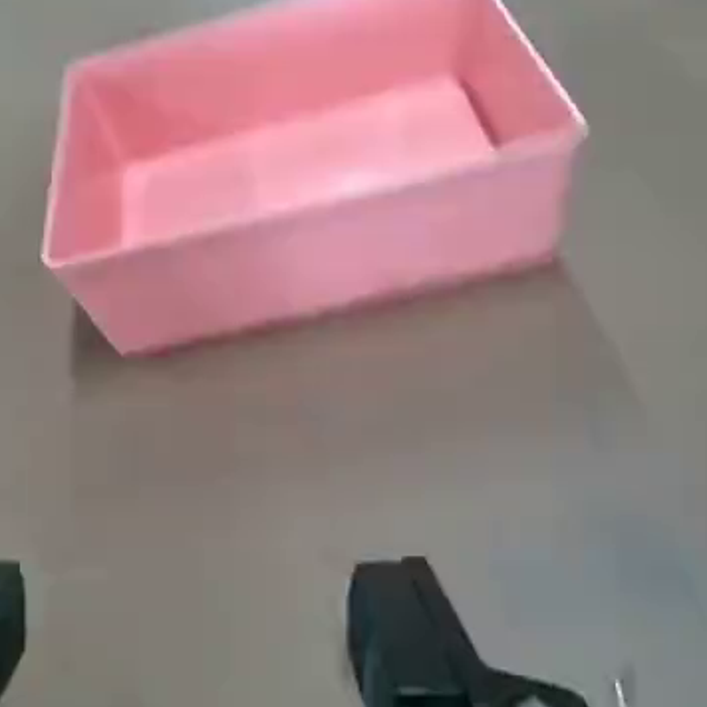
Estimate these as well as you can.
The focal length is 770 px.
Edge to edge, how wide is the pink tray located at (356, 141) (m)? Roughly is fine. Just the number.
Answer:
0.32
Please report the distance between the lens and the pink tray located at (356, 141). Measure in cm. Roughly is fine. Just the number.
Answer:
62
